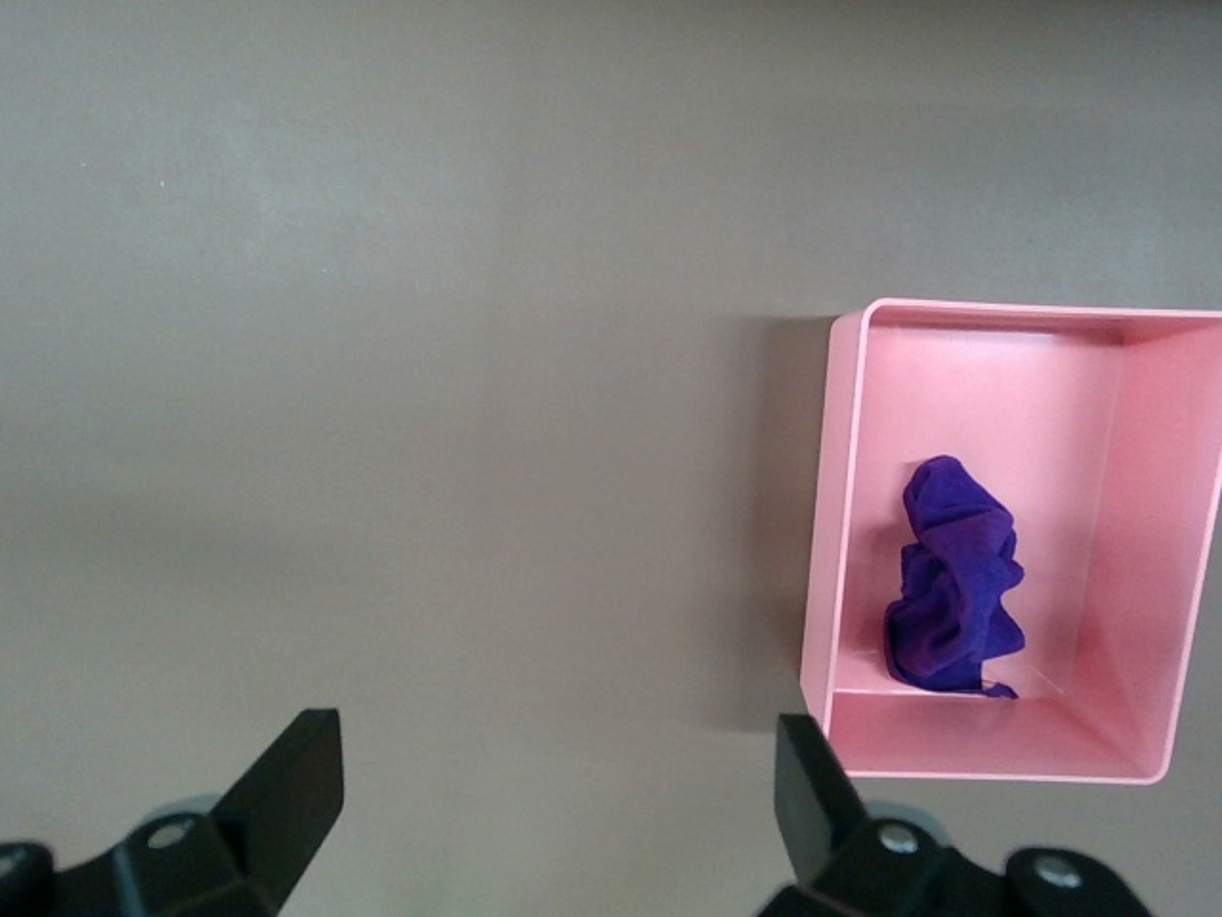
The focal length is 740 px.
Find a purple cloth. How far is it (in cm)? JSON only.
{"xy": [948, 625], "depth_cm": 51.2}
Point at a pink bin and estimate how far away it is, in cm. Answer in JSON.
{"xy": [1083, 411], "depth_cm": 55.9}
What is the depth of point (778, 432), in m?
0.564
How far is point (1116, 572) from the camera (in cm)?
55.9
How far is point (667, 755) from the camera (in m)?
0.616
